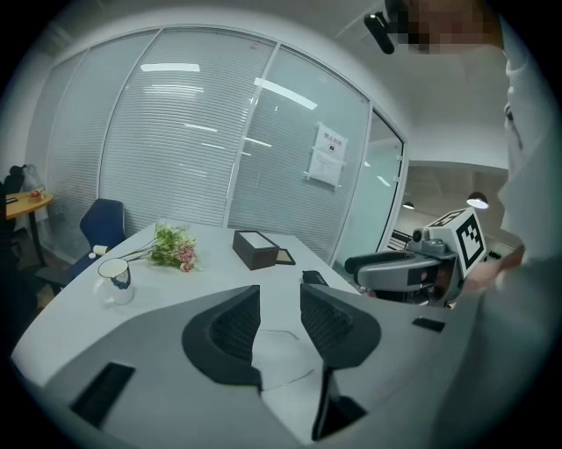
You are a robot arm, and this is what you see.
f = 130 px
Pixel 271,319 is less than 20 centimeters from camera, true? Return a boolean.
False
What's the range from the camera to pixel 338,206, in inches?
48.1 inches
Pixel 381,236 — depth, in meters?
1.750 meters
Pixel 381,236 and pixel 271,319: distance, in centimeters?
215.4 centimeters
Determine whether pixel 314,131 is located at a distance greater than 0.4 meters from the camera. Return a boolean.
True
